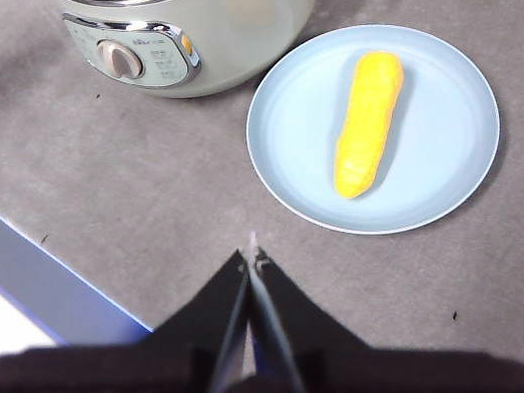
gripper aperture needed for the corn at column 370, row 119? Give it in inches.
roughly 1.4 in
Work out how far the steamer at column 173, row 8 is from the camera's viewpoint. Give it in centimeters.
Looks like 33.2 cm.
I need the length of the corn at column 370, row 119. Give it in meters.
Around 0.128 m long.
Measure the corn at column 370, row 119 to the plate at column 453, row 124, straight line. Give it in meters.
It comes to 0.073 m.
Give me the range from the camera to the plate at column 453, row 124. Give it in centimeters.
It's about 37.2 cm away.
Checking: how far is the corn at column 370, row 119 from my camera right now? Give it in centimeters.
Close to 35.7 cm.
